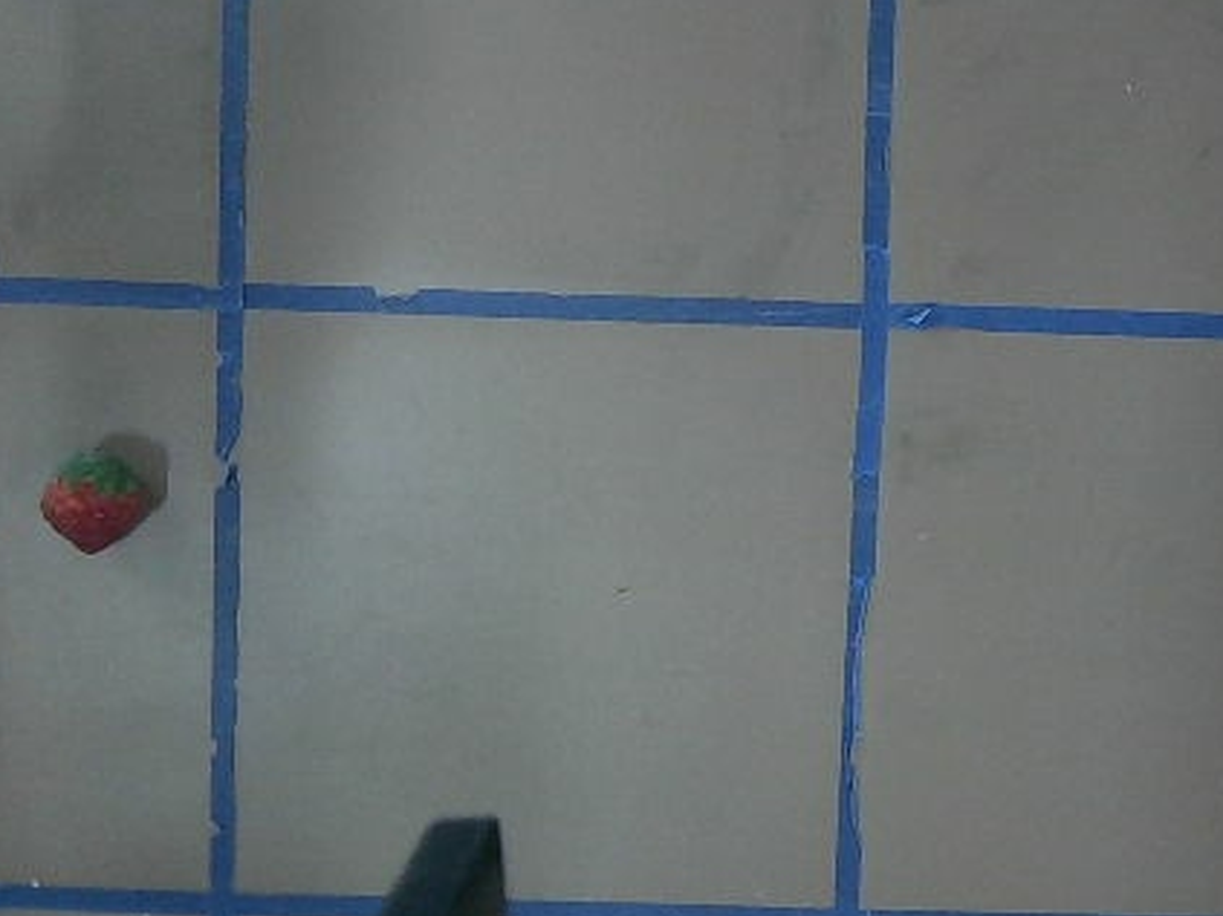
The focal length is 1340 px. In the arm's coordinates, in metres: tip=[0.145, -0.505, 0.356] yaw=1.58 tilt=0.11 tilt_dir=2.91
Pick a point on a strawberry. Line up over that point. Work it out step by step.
Strawberry: pixel (93, 501)
Where the gripper would land: (821, 515)
Error right in the picture ≈ -0.262 m
Error up in the picture ≈ 0.016 m
Picture right, in the arm's axes = (cos(yaw), sin(yaw)) = (cos(1.58), sin(1.58)) = (-0.009, 1.000)
Picture up, in the arm's axes = (-sin(yaw), cos(yaw)) = (-1.000, -0.009)
Move = error right * picture right + error up * picture up = -0.262 * (-0.009, 1.000) + 0.016 * (-1.000, -0.009) = (-0.014, -0.262) m
Target = tip + move = (0.145, -0.505) + (-0.014, -0.262) = (0.131, -0.767) m
Length of the move = sqrt((-0.014)^2 + (-0.262)^2) = 0.262 m
Lined up before moving (within 0.02 m)? 0.262 >= 0.02, so no
